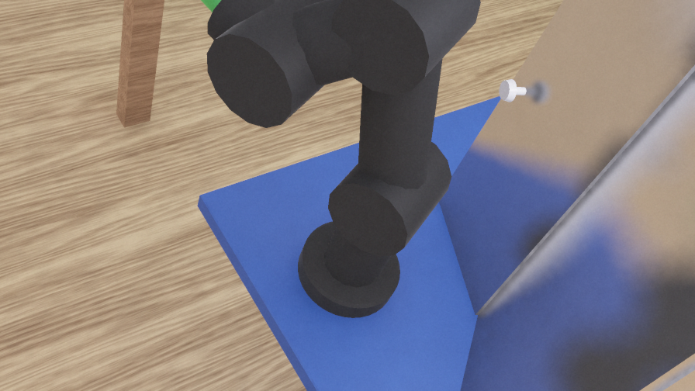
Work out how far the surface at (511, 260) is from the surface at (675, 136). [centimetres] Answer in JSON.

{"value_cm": 33.9}

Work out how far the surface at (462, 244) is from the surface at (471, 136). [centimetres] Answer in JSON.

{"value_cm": 25.1}

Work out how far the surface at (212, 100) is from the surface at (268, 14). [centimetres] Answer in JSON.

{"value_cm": 141.8}

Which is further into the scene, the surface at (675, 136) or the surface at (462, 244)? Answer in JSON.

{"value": "surface at (462, 244)"}

